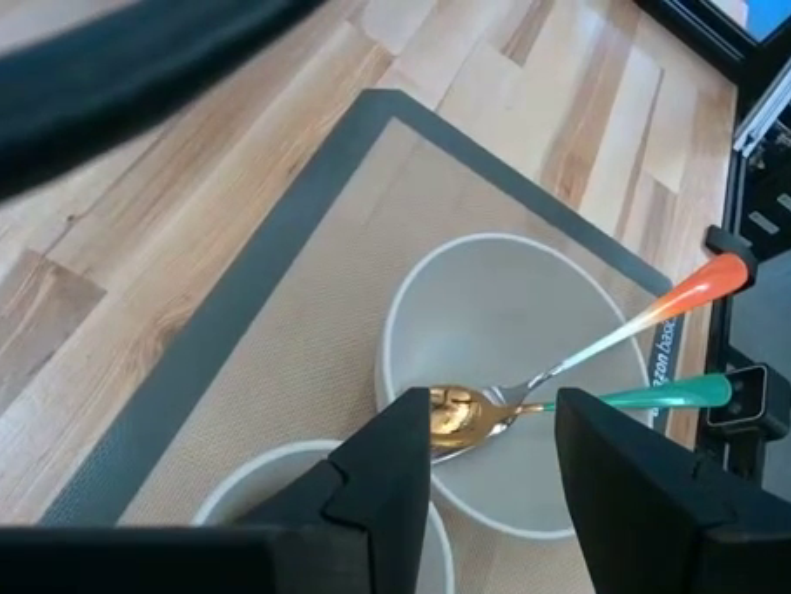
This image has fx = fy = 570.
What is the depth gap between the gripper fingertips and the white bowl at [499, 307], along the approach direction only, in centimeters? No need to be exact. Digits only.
22
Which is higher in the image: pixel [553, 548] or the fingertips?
the fingertips
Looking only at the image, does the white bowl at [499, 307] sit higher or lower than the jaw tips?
higher
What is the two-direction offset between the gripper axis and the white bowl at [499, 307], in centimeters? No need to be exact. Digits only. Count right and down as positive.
+2, +5
